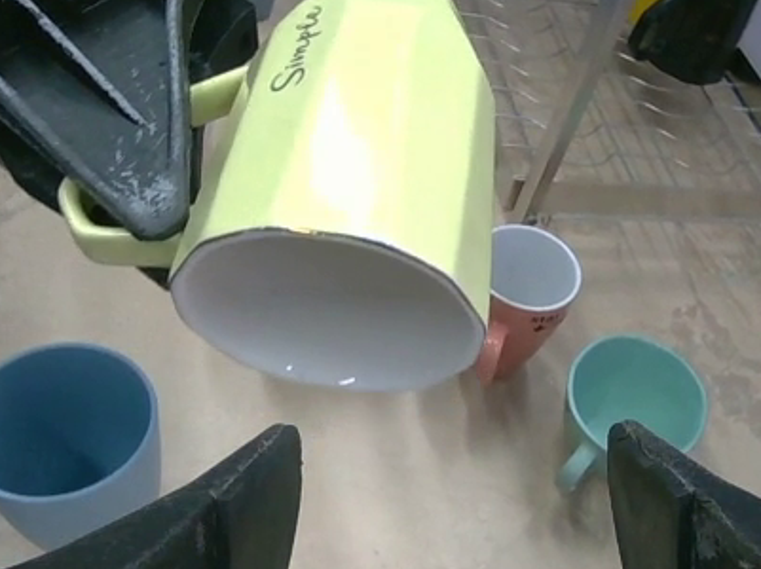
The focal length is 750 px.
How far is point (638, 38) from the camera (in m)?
0.680
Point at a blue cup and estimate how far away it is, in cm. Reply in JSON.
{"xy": [55, 433], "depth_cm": 36.0}
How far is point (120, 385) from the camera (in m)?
0.344
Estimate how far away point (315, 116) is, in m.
0.180
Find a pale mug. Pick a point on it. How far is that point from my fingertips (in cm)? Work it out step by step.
Where the fingertips would meet: pixel (452, 436), depth ≈ 15.0 cm
Pale mug: pixel (329, 256), depth ≈ 18.1 cm
Forward = object depth - fingertip depth = 18.1 - 15.0 = 3.1 cm
Right of the fingertips ≈ -3.0 cm
Down from the fingertips ≈ -4.0 cm
Distance = √(forward² + right² + down²) = √(3.1² + (-3.0)² + (-4.0)²) = 5.9 cm
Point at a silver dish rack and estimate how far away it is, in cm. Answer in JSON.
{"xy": [600, 133], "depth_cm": 70.2}
